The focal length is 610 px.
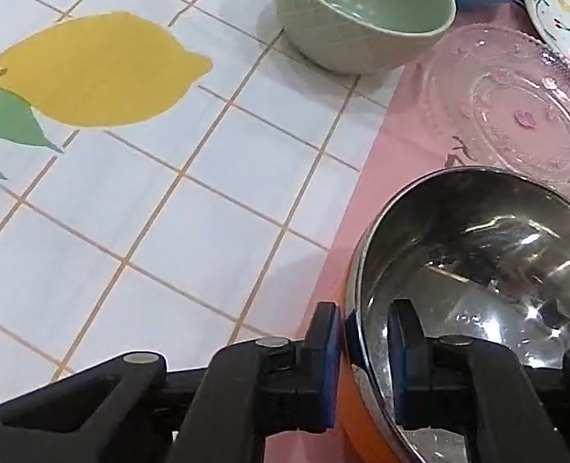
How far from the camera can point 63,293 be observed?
20.5 centimetres

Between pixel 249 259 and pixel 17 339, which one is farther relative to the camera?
pixel 249 259

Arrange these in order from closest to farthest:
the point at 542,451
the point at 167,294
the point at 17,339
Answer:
the point at 542,451, the point at 17,339, the point at 167,294

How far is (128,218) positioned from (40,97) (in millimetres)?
70

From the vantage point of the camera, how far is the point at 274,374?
102mm

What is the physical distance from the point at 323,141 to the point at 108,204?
0.10 meters

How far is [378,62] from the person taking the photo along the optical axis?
0.28 m

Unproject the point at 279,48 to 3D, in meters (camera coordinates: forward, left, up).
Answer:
(0.300, 0.004, 0.093)

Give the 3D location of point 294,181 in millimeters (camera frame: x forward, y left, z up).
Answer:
(261, -4, 22)

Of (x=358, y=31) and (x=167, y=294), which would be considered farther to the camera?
(x=358, y=31)

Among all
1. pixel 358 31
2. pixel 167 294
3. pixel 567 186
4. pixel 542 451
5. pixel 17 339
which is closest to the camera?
pixel 542 451

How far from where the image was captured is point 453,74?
331 mm

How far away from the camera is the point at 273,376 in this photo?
10.2 centimetres

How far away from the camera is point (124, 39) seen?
0.27 m

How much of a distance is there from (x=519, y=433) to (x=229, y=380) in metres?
0.04

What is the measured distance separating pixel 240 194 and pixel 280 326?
59mm

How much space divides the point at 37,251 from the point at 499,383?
0.575ft

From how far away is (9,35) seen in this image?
251mm

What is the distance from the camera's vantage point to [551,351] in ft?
0.66

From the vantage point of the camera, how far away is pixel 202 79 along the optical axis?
0.897ft

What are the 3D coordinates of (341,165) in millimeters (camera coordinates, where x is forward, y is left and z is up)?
(274, -26, 30)

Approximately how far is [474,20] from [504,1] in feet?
0.09
